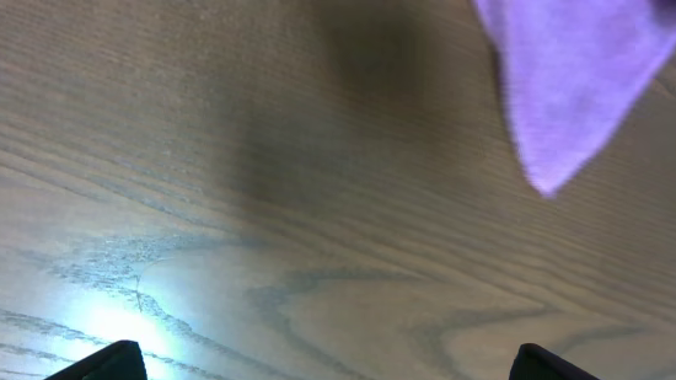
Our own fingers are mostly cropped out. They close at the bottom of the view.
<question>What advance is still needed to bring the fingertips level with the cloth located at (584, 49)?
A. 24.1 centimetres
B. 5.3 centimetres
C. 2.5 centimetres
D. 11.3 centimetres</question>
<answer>A. 24.1 centimetres</answer>
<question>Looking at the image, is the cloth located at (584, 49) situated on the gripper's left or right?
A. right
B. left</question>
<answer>A. right</answer>
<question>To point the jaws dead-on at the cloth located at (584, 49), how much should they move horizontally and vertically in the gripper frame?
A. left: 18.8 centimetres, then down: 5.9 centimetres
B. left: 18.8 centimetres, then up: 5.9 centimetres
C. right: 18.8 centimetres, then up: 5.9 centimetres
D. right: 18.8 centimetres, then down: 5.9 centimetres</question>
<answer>C. right: 18.8 centimetres, then up: 5.9 centimetres</answer>
